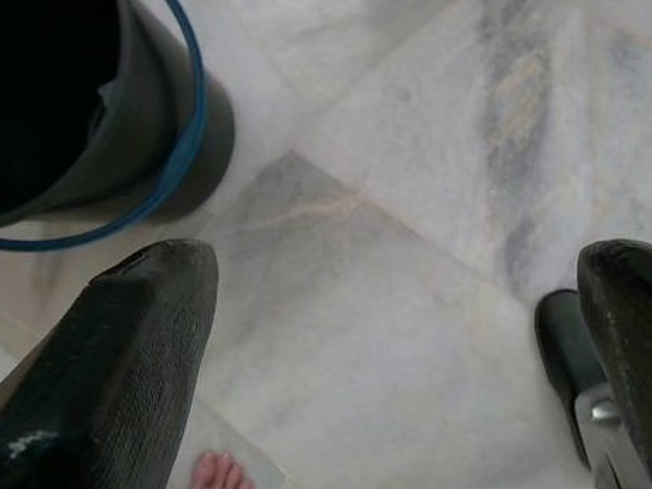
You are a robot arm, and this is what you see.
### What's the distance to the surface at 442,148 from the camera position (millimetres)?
Its depth is about 661 millimetres.

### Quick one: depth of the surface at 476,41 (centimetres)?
The camera is 65.9 centimetres from the surface at 476,41.

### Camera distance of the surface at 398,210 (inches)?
Roughly 26.4 inches from the viewpoint.

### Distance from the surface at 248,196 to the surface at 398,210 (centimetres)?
Around 19.0 centimetres, point to point.

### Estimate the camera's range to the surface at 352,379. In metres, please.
It's roughly 0.676 metres from the lens.

